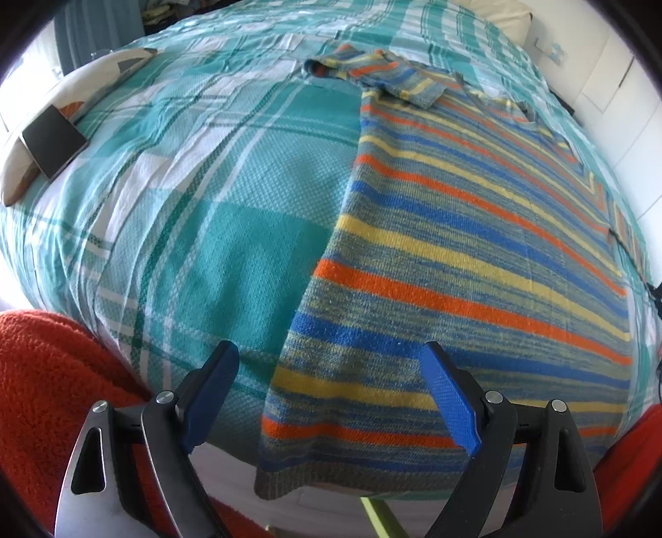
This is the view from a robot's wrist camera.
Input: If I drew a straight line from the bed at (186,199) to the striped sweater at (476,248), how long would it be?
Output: About 18.4 cm apart.
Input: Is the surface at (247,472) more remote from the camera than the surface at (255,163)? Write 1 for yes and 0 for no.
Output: 0
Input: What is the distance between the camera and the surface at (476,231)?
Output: Approximately 14.5 cm.
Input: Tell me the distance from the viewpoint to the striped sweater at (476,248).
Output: The depth is 14.0 cm.
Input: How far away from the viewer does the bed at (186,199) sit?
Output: That's 13.8 cm.
